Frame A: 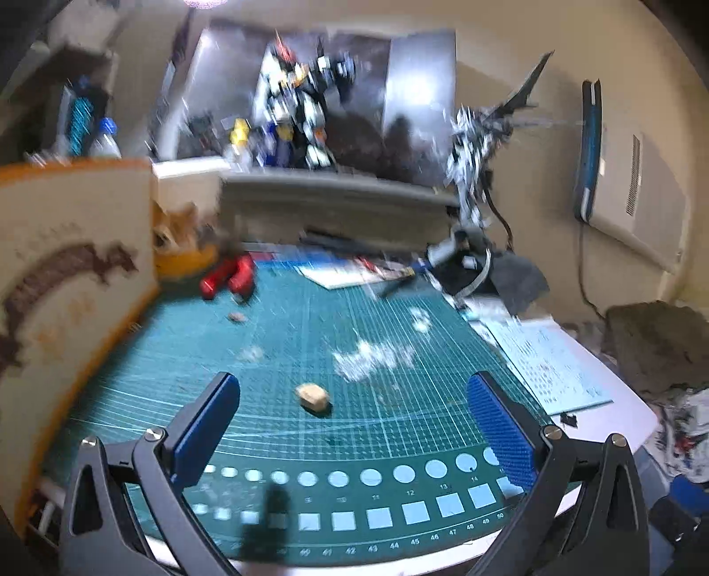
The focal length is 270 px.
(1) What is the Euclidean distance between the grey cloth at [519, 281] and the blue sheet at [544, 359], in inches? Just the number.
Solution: 5.4
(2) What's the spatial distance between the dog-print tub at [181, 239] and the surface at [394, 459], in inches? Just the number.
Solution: 12.8
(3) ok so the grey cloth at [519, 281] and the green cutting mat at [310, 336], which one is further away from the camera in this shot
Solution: grey cloth
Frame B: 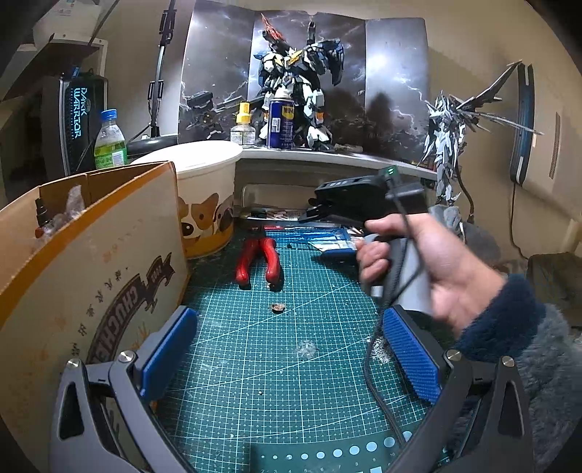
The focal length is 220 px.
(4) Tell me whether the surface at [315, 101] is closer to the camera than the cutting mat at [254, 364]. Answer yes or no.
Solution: No.
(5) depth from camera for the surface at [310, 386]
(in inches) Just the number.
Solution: 6.3
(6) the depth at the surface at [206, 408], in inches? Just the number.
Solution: 5.2
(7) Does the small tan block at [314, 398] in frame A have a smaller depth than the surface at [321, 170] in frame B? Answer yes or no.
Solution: Yes.
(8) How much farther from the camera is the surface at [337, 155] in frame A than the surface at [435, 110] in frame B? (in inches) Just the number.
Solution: 7.5
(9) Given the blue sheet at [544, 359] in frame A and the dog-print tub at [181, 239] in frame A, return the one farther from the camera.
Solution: dog-print tub
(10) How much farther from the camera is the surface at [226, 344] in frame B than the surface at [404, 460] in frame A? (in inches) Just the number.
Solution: 2.5
